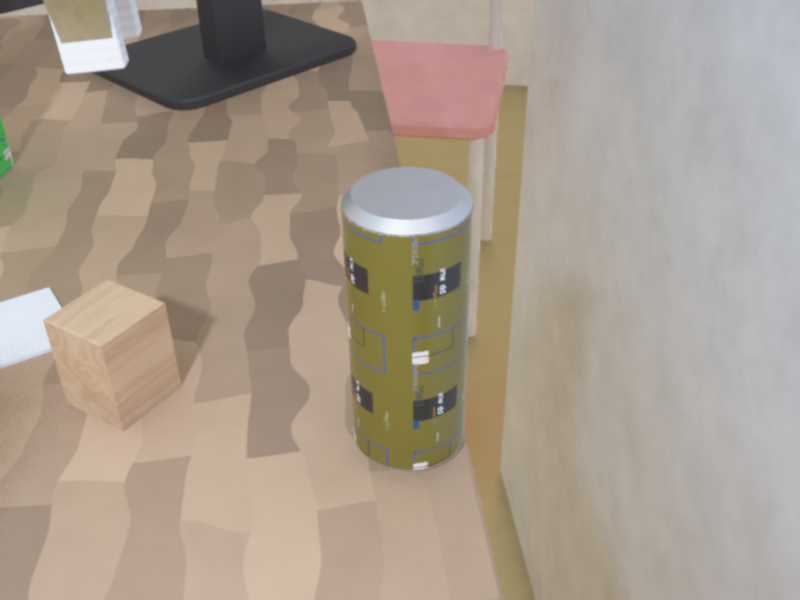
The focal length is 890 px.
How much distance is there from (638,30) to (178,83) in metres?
0.397

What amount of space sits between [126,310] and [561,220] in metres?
0.660

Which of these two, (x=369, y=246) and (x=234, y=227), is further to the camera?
(x=234, y=227)

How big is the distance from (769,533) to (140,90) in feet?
2.008

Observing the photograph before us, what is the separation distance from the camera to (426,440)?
1.315ft

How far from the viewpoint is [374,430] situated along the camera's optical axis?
40.2 centimetres

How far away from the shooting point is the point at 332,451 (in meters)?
0.427

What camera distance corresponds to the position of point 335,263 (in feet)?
1.851

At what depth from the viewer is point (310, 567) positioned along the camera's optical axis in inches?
14.63

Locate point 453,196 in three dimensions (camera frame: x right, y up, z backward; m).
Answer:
(0.021, 0.041, -0.354)

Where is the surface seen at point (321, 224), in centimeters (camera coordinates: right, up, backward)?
(-5.3, 5.1, -60.5)

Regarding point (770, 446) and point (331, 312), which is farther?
point (770, 446)

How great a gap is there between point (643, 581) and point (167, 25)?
739mm

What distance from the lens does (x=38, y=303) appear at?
52.8 cm

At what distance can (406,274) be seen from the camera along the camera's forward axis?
0.349 meters

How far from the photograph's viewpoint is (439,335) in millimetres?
370

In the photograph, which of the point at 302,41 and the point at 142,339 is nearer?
the point at 142,339
